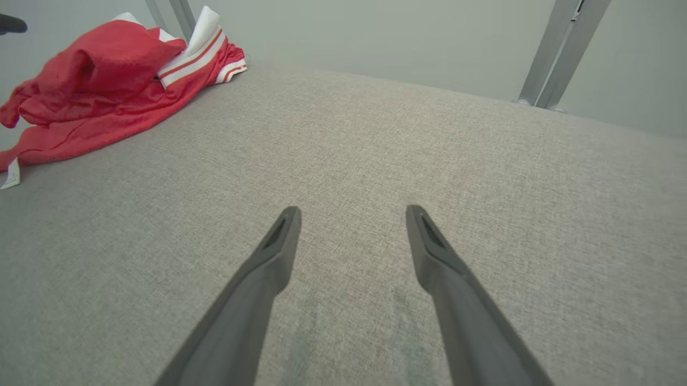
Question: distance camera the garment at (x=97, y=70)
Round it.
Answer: about 0.25 m

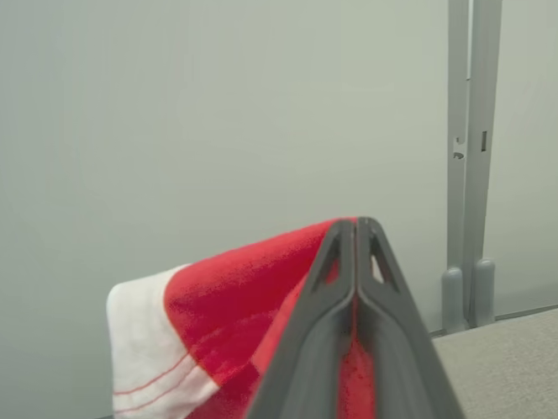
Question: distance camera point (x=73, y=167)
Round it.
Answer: about 0.59 m

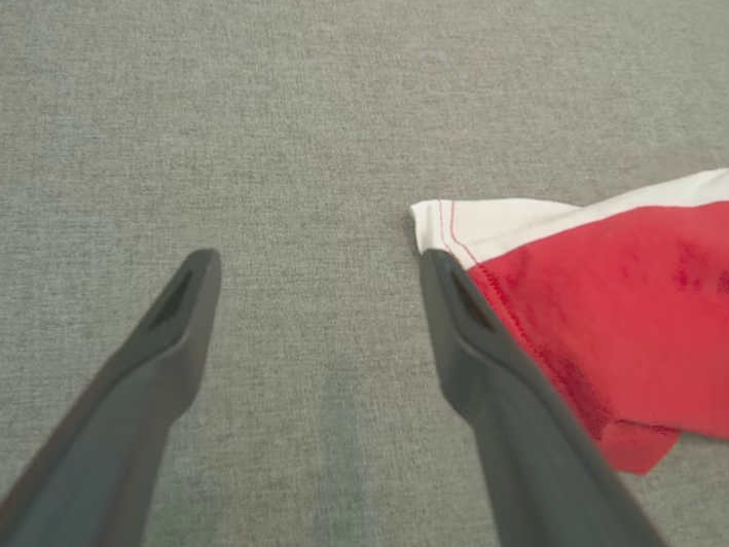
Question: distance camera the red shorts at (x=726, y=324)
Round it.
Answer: about 0.17 m

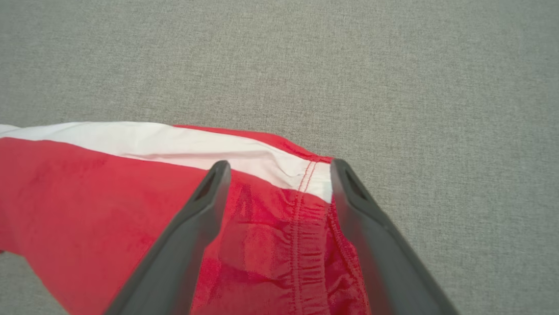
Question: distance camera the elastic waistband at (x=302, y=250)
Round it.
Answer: about 0.14 m

